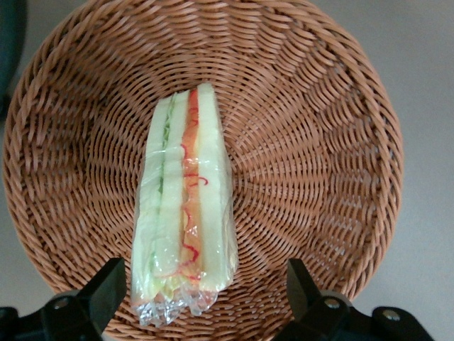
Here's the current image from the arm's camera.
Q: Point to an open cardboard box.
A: There isn't an open cardboard box in this view.
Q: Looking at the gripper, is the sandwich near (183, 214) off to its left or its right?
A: Left!
